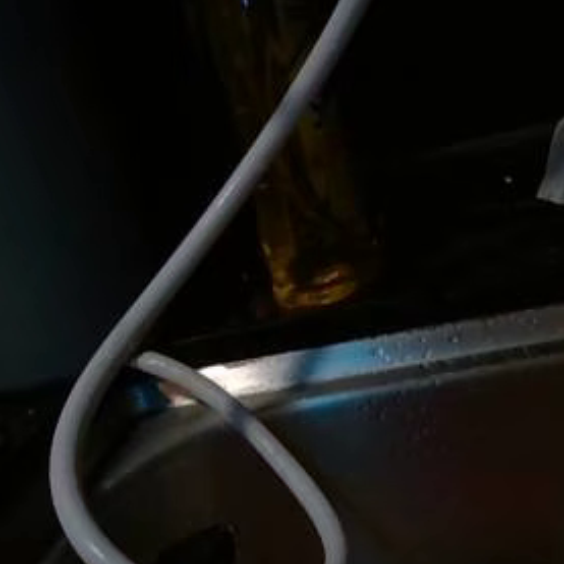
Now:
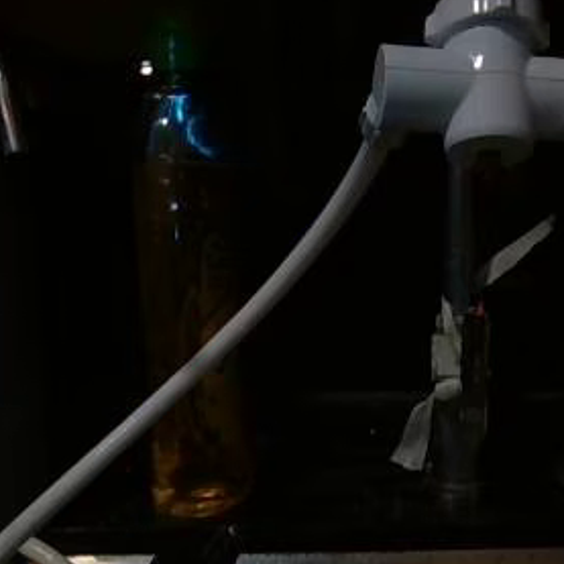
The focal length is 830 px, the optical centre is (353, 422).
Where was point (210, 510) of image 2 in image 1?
[336, 293]
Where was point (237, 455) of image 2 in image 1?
[356, 228]
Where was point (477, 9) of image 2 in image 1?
out of view
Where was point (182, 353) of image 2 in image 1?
[271, 112]
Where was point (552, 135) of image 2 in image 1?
out of view
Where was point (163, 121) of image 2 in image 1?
out of view
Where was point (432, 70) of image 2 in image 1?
out of view
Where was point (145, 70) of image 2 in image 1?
out of view
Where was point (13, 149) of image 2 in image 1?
out of view
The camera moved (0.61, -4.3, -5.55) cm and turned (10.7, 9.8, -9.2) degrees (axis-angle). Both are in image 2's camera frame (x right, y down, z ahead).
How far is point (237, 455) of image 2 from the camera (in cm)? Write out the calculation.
Match in image 1: (356, 228)
Lens distortion: small
Without the rotation = (356, 228) rotated by (-10.7, -9.8, 9.2) degrees = (233, 376)
Disparity in y = 376 - 455 = -79 px
Pixels from centre = 376 - 422 = -46 px
Depth = (focal length · move down - pixels from centre · move ahead) / disparity = (830 · (-4.3) - (-46) · (-5.55)) / (-79) = (-3569 - 255.3) / (-79) = -3824.3 / (-79) = 48.4 cm
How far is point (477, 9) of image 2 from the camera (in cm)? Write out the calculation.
Match in image 1: out of view, so can't triangulate
Depth ≈ 28.1 cm
